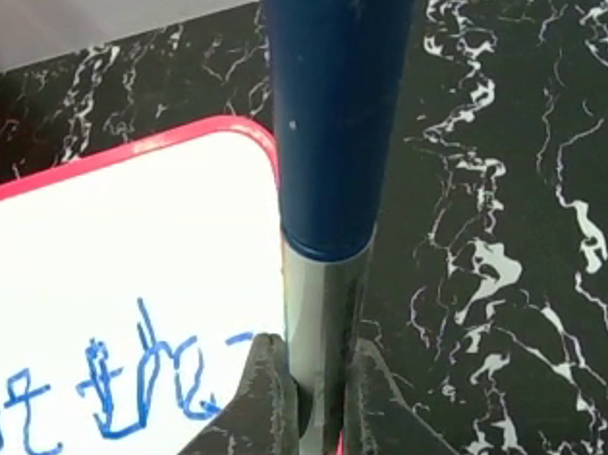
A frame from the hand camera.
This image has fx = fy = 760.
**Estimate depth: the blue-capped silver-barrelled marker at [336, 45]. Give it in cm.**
5.9 centimeters

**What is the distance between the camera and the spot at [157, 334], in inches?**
10.7 inches

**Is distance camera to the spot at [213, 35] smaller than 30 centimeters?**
Nope

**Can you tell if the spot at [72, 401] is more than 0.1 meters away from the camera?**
Yep

